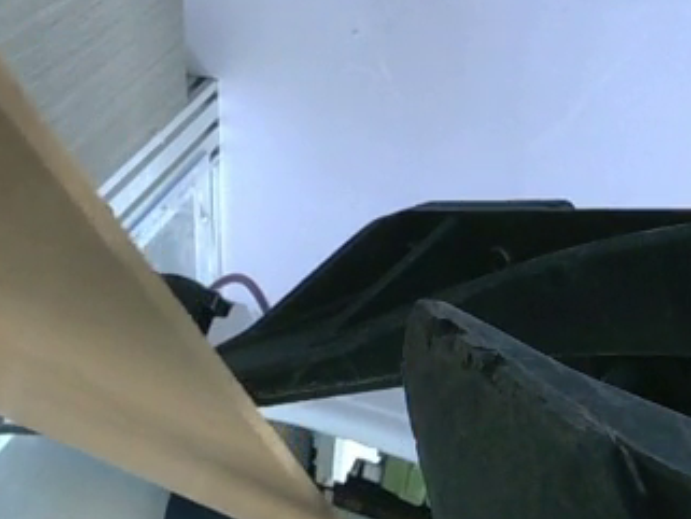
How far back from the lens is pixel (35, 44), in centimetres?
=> 56.9
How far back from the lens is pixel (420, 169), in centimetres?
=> 85.3
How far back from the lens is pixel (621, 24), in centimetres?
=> 73.5
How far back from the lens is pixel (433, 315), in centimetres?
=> 13.7
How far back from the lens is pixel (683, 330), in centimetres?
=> 17.6
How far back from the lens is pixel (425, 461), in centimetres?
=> 14.1
